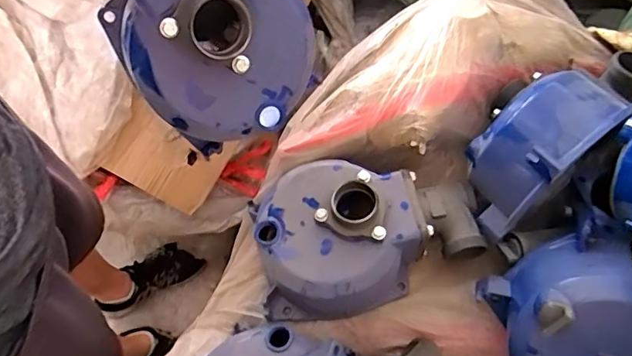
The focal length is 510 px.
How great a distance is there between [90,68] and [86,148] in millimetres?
186

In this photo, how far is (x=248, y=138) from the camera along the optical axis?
3.913 feet

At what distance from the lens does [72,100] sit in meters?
1.053

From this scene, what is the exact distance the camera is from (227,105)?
0.522 metres

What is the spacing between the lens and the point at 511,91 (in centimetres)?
71.0

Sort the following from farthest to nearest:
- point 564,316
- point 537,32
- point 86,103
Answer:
point 86,103, point 537,32, point 564,316

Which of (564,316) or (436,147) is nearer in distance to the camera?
(564,316)

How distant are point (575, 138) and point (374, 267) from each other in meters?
0.273

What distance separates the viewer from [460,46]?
0.683 metres

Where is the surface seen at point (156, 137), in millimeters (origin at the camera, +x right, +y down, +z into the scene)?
(-344, -88, 1091)

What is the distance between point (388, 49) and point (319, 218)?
268 mm

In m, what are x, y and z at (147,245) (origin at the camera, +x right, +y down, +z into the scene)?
(-0.441, 0.177, 1.327)

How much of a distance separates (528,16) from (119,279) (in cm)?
98.8

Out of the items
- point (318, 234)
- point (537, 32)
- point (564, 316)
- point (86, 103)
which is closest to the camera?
point (564, 316)

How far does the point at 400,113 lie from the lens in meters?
0.671

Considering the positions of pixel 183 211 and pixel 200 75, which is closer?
pixel 200 75

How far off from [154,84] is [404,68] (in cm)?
34.0

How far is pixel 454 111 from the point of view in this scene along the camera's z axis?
2.248ft

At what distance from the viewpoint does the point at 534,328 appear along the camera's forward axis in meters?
0.564

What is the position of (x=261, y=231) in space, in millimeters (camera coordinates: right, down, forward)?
(-70, 68, 652)

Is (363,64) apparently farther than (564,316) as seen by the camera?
Yes

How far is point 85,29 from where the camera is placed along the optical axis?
110.6 cm

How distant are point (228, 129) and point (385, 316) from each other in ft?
1.095
